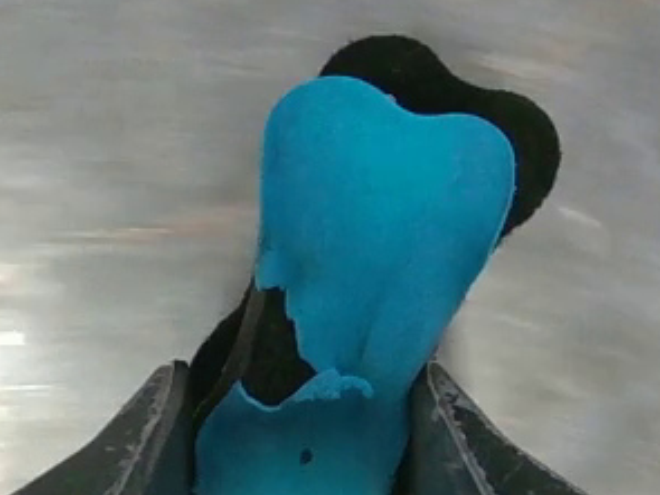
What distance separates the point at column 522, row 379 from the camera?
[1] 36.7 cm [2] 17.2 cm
[2] 17.2 cm
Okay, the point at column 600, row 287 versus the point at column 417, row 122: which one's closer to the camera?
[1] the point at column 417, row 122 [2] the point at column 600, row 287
[1] the point at column 417, row 122
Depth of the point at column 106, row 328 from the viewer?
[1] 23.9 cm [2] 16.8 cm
[2] 16.8 cm
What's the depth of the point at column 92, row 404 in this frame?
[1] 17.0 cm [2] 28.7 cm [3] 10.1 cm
[1] 17.0 cm
